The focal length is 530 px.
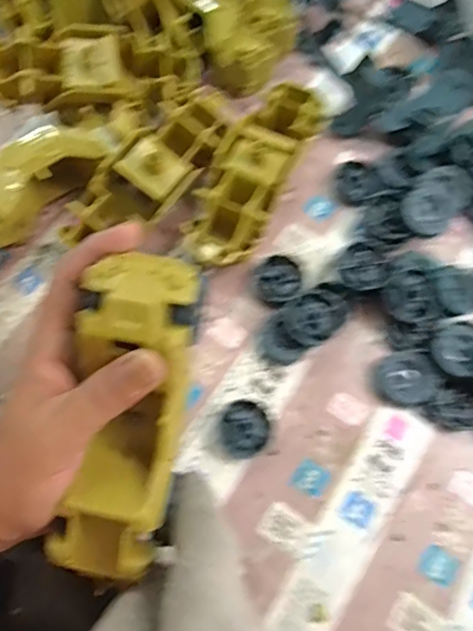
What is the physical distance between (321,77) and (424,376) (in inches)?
11.54

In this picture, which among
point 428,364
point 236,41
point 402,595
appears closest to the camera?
point 402,595

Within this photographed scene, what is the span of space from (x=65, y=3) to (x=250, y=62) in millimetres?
180

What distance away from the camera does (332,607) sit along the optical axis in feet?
1.153

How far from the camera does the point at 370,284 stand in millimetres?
403

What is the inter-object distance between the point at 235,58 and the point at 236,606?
1.323 feet

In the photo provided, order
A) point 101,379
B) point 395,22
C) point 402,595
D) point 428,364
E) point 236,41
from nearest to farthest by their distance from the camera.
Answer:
point 101,379 < point 402,595 < point 428,364 < point 236,41 < point 395,22

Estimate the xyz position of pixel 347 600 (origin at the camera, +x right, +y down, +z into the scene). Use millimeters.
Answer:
(70, 180, 354)

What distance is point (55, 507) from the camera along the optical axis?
0.258 meters

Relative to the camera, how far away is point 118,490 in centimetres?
26.8

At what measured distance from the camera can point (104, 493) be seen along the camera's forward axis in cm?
26.6

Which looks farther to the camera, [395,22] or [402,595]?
[395,22]

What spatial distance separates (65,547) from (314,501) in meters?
0.173

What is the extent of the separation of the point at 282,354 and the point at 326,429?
0.060m

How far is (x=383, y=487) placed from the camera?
37.7 centimetres

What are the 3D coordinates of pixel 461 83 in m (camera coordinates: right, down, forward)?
(0.200, -0.207, 0.481)

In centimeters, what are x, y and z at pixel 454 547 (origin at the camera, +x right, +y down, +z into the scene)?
(14.2, 15.1, 37.0)

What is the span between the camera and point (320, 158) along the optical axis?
1.530 feet

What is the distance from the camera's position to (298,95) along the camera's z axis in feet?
1.473

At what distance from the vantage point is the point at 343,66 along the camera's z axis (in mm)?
494

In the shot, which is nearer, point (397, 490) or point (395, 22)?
point (397, 490)

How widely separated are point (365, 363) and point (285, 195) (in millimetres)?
154

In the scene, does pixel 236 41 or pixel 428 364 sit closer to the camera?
pixel 428 364
